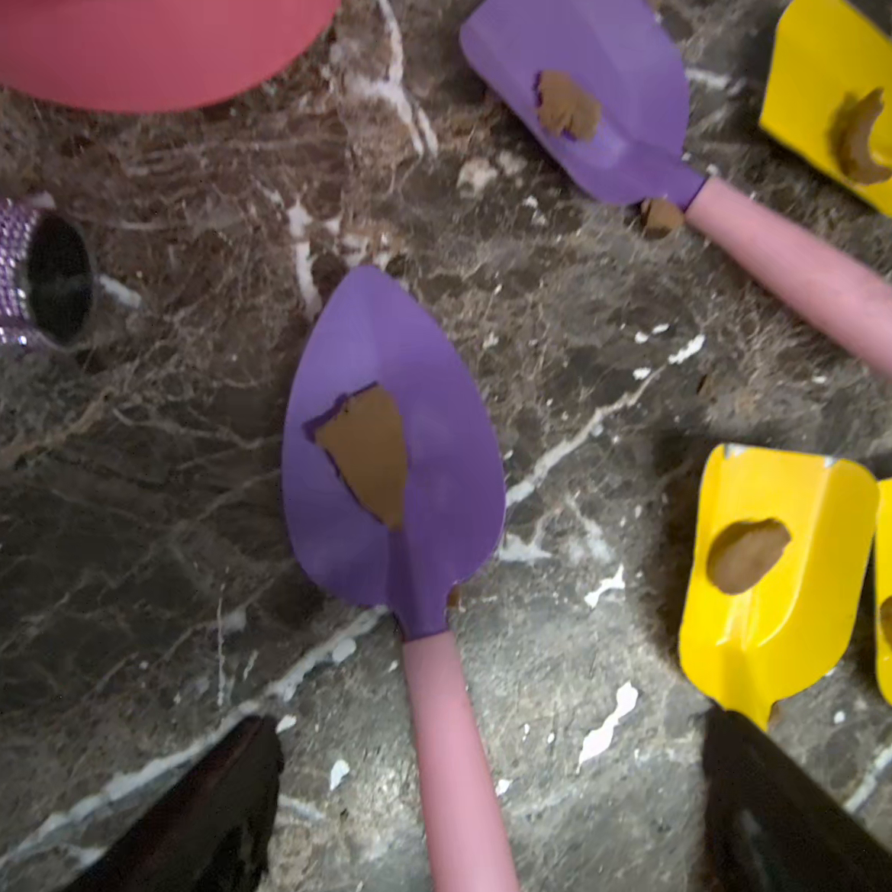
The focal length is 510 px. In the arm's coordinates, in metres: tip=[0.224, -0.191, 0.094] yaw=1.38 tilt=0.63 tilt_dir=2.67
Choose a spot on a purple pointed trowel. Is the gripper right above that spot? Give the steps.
Purple pointed trowel: at (453, 491)
Spot straight below the gripper: (441, 645)
Offset right in the picture ≈ 0.004 m
Offset up in the picture ≈ 0.046 m
Picture right, in the arm's axes = (cos(yaw), sin(yaw)) = (cos(1.38), sin(1.38)) = (0.190, 0.982)
Picture up, in the arm's axes = (-sin(yaw), cos(yaw)) = (-0.982, 0.190)
Move = offset right · picture right + offset up · picture up = 0.004 · (0.190, 0.982) + 0.046 · (-0.982, 0.190) = (-0.044, 0.013) m
Target = tip + move = (0.224, -0.191) + (-0.044, 0.013) = (0.180, -0.178) m
Distance to move = √((-0.044)² + 0.013²) = 0.046 m
Lined up (within 0.02 m)? 0.046 ≥ 0.02, so no
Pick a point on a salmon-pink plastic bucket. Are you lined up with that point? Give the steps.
Salmon-pink plastic bucket: at (121, 48)
Spot straight below the gripper: (441, 645)
Offset right in the picture ≈ -0.094 m
Offset up in the picture ≈ 0.159 m
Picture right, in the arm's axes = (cos(yaw), sin(yaw)) = (cos(1.38), sin(1.38)) = (0.190, 0.982)
Picture up, in the arm's axes = (-sin(yaw), cos(yaw)) = (-0.982, 0.190)
Move = offset right · picture right + offset up · picture up = -0.094 · (0.190, 0.982) + 0.159 · (-0.982, 0.190) = (-0.174, -0.062) m
Target = tip + move = (0.224, -0.191) + (-0.174, -0.062) = (0.050, -0.253) m
Distance to move = √((-0.174)² + (-0.062)²) = 0.185 m
Lined up (within 0.02 m)? 0.185 ≥ 0.02, so no
